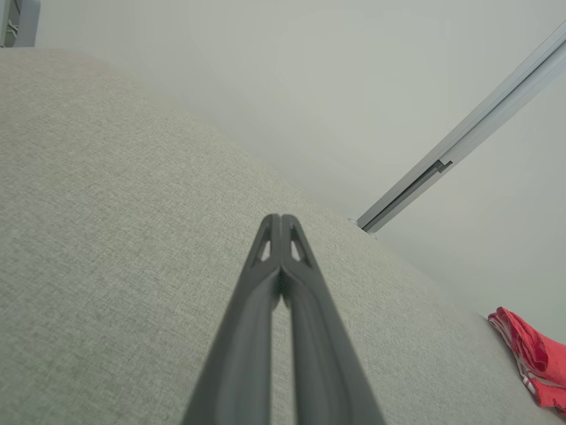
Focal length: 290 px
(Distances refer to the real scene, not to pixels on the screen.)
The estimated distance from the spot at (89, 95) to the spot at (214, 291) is 269 millimetres.
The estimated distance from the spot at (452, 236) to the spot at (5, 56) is 924 millimetres.
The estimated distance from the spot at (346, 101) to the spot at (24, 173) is 600 millimetres.
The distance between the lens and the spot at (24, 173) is 204 millimetres.
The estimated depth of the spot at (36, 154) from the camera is 221 millimetres.
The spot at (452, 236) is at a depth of 769 millimetres.
